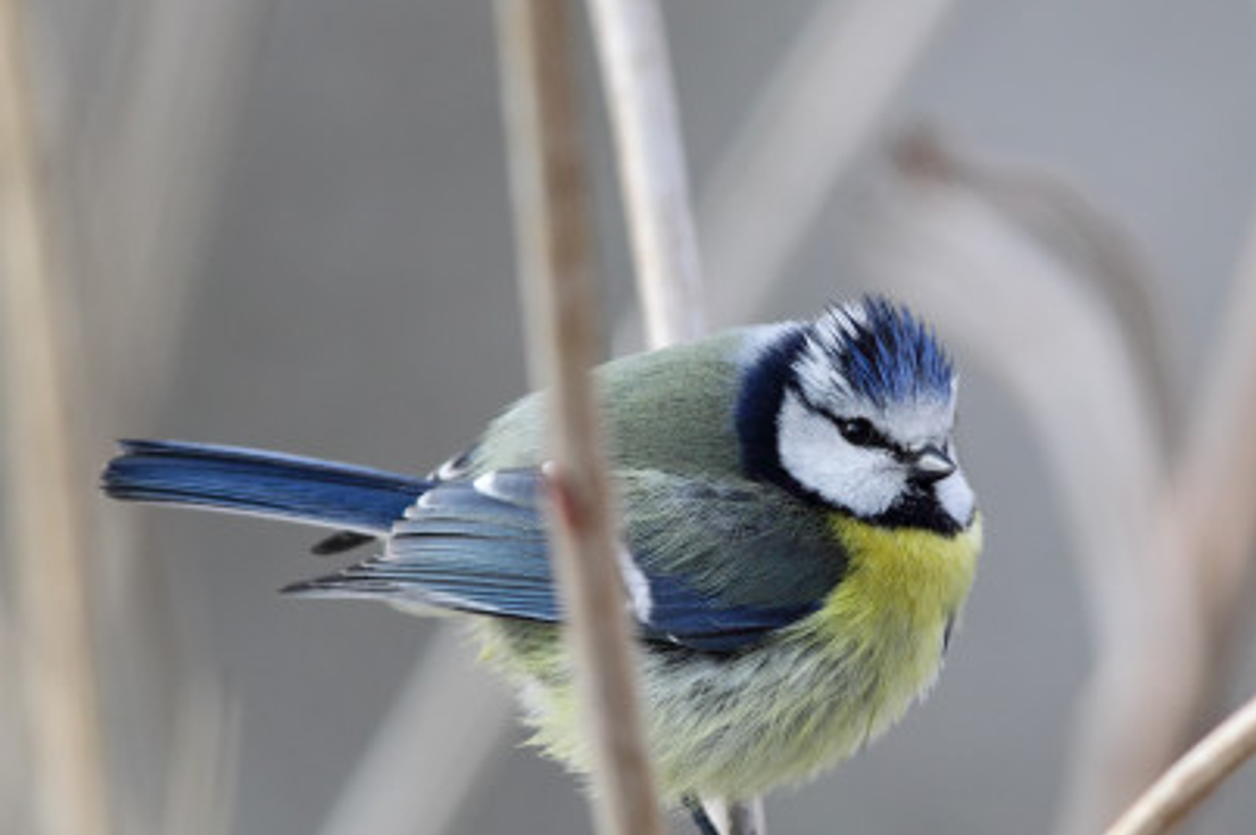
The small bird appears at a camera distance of 39 centimeters.
